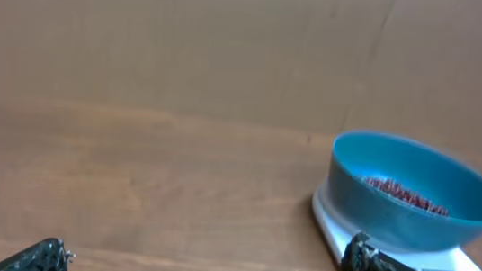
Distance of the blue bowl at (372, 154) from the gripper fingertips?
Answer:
Approximately 37.8 cm.
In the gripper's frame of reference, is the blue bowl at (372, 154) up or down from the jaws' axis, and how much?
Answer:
The up/down offset of the blue bowl at (372, 154) from the tool axis, in the gripper's frame, is 10.5 cm down.
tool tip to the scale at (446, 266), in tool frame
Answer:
That's 25.4 cm to the right, 17.3 cm down and 15.3 cm forward.
